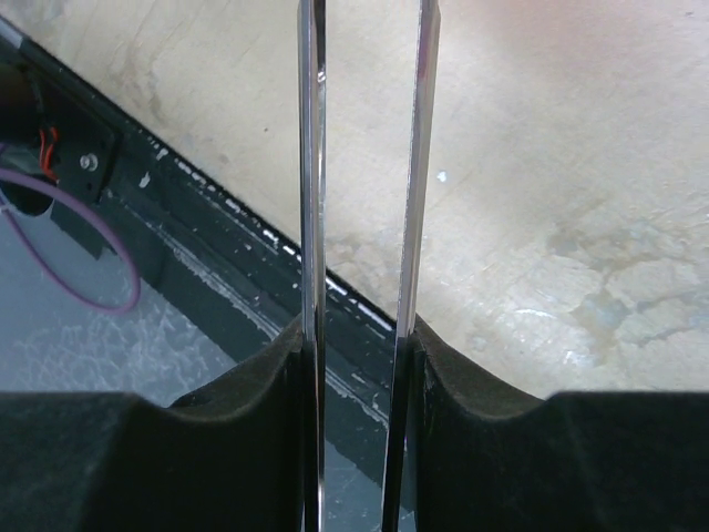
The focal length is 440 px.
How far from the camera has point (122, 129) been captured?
0.348 metres

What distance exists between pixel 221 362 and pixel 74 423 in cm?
34.6

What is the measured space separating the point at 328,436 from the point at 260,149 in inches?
8.67

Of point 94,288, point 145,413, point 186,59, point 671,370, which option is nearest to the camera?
point 145,413

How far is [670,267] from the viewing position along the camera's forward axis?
232 mm

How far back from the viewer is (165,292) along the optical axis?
14.37 inches

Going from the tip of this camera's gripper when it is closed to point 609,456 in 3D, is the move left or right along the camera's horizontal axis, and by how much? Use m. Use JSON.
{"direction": "right", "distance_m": 0.019}

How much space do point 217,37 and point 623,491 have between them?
1.131 feet

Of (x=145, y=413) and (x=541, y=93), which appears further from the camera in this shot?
(x=541, y=93)

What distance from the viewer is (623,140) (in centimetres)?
22.7

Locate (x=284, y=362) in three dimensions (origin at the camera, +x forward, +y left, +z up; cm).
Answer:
(9.5, 1.7, -2.0)

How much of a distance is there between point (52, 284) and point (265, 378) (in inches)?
17.17

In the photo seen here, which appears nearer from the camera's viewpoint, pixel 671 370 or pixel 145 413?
pixel 145 413

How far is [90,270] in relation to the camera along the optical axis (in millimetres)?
395

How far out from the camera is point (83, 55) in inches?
13.73

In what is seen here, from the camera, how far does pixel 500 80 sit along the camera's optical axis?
241mm

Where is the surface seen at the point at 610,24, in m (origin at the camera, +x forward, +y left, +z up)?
(0.217, -0.126, 0.125)

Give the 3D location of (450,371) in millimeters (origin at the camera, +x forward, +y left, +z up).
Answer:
(90, -18, -21)

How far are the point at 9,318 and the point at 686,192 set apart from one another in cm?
60.1

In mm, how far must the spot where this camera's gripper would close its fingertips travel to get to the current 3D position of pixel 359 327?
161

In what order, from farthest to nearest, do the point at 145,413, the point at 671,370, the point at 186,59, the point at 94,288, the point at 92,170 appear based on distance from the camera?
the point at 94,288, the point at 92,170, the point at 186,59, the point at 671,370, the point at 145,413

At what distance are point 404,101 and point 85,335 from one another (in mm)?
371

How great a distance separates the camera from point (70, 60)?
0.355 meters

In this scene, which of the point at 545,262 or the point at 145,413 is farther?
the point at 545,262

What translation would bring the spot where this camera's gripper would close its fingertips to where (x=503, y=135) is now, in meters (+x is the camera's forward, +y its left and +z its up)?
(0.098, -0.082, 0.094)

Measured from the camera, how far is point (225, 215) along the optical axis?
1.082ft

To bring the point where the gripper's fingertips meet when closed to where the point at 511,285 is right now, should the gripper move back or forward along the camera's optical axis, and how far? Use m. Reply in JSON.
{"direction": "forward", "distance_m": 0.116}
